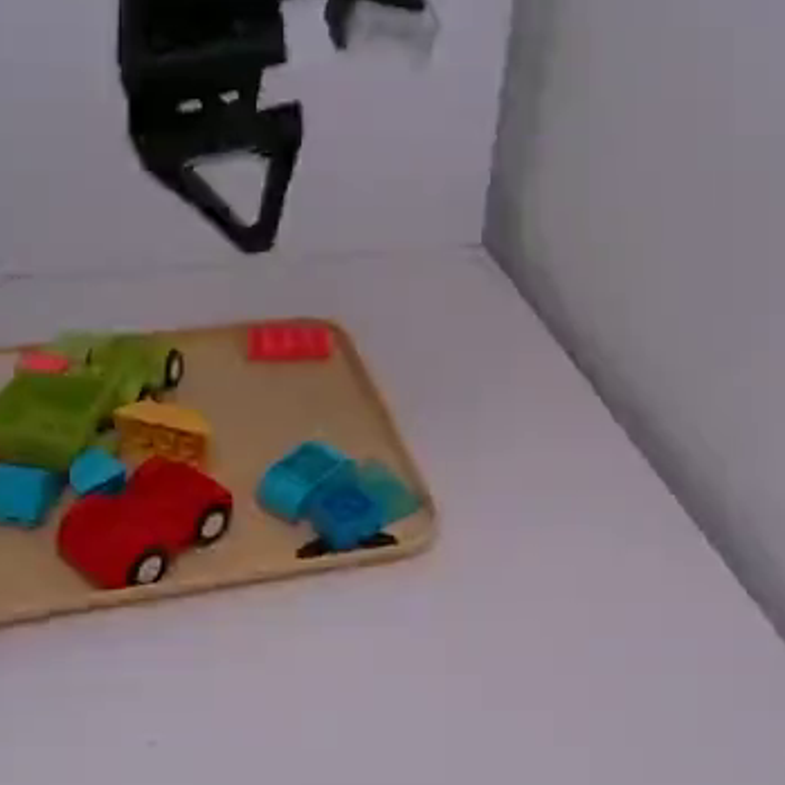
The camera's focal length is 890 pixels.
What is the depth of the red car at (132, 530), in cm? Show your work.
True span ≈ 9.2 cm
Edge pixels: (76, 568), (210, 479)
Span in the image = √((210 − 76)² + (568 − 479)²) = 161 px
Distance = focal length × true span / span in the image = 890 × 9.2 / 161 = 50.9 cm
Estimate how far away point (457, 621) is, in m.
0.491
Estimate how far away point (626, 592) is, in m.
0.518
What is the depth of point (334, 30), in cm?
38.2
